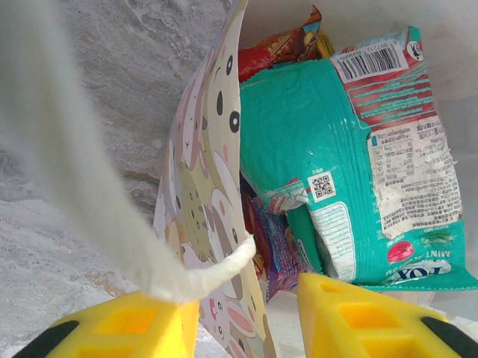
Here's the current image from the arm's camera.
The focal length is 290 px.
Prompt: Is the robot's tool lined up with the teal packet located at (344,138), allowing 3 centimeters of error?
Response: No

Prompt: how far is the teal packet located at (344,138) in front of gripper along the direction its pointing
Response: Around 6.5 centimeters

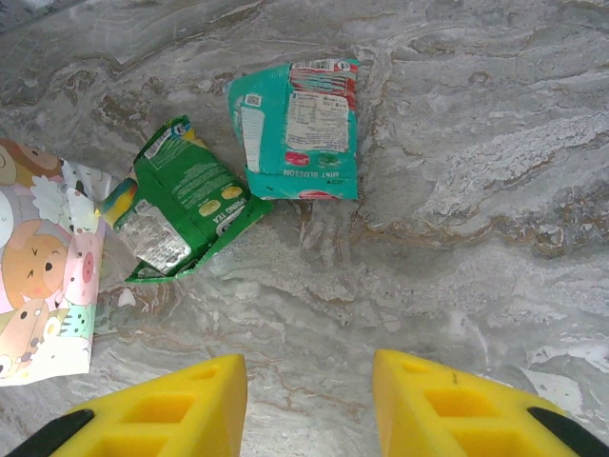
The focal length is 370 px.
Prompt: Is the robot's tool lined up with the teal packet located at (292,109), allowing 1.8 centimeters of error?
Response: No

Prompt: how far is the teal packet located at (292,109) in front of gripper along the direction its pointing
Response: Around 24.3 centimeters

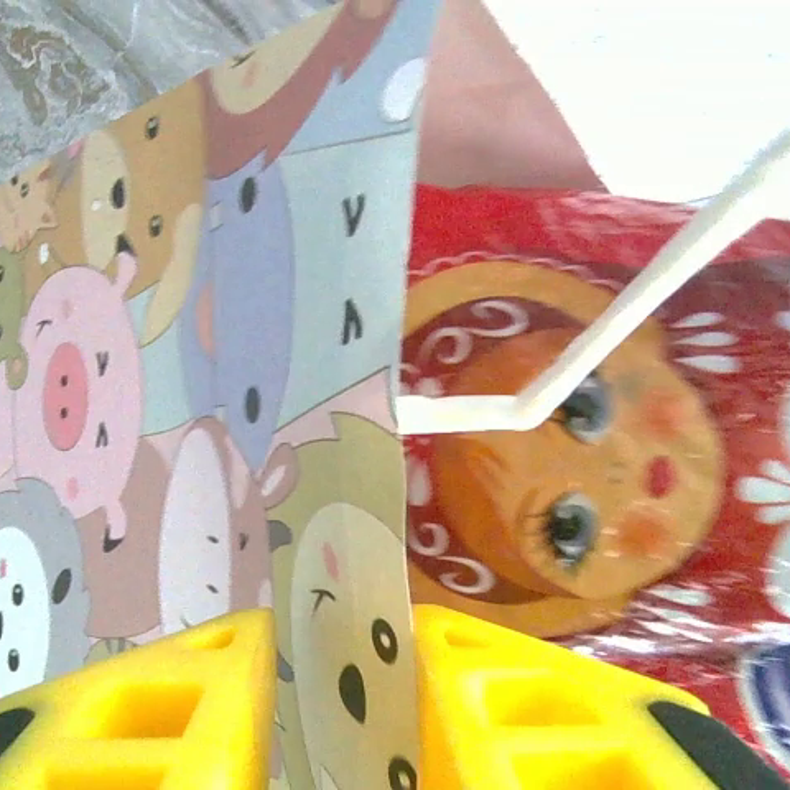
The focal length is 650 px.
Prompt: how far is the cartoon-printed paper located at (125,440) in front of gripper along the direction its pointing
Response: Around 4.5 centimeters

